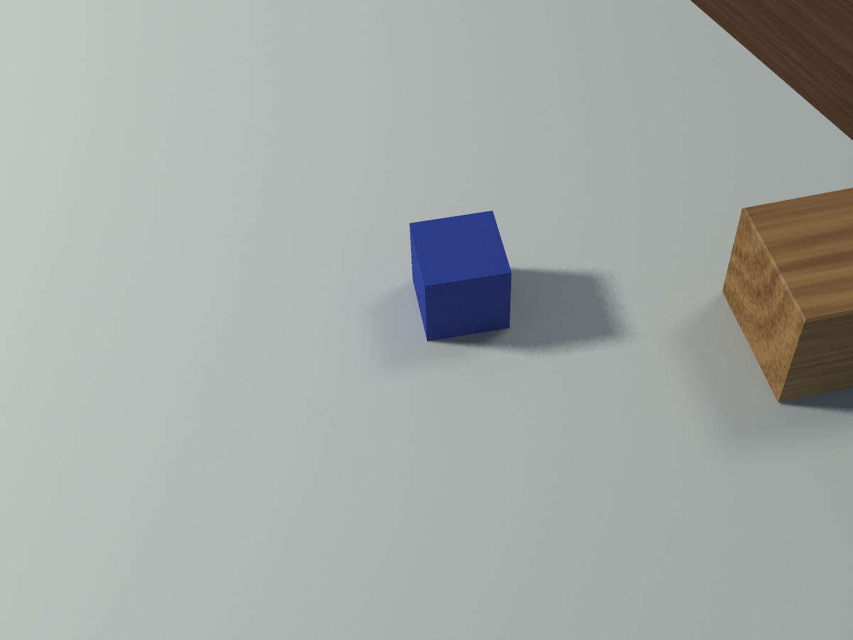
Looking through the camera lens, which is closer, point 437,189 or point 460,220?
point 460,220

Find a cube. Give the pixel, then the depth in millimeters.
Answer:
[460, 275], 284 millimeters

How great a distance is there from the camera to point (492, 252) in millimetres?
288

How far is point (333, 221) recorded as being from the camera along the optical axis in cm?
32.5

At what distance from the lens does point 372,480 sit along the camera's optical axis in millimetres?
274

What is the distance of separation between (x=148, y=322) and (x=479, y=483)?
0.093 metres

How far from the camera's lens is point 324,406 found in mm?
287

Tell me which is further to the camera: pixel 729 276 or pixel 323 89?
pixel 323 89

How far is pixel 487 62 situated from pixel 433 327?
10.5 centimetres

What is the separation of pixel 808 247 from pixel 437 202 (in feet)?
0.325

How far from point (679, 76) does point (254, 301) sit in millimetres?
142

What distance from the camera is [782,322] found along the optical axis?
0.893 ft

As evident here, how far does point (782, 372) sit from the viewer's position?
277 millimetres

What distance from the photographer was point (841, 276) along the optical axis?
26.8 cm

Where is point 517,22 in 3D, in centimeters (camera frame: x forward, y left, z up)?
(37.6, -2.8, 9.0)

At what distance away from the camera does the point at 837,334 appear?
26.7 cm

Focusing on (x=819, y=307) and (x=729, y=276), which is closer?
(x=819, y=307)

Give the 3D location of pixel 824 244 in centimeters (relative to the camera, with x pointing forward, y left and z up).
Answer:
(27.4, -8.8, 1.7)
